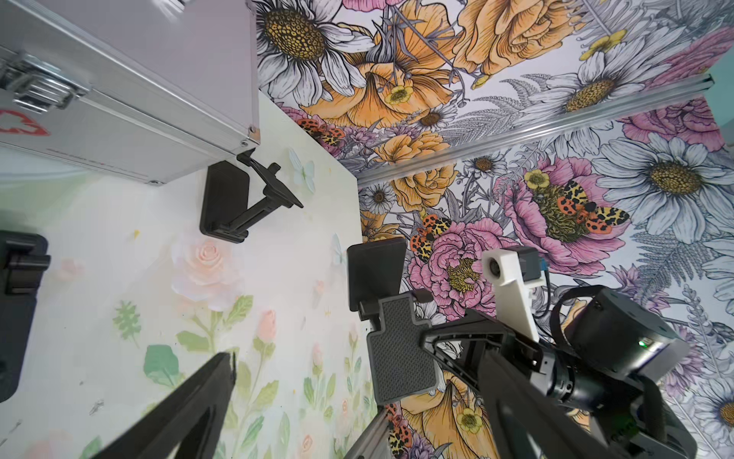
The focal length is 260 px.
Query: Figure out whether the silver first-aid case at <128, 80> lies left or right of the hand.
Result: Left, as far as I can tell.
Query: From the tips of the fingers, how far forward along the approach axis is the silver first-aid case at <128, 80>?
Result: Still 4.7 in.
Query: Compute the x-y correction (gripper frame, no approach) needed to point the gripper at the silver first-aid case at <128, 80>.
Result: It's 5.7 in to the left and 3.5 in up in the gripper's frame.
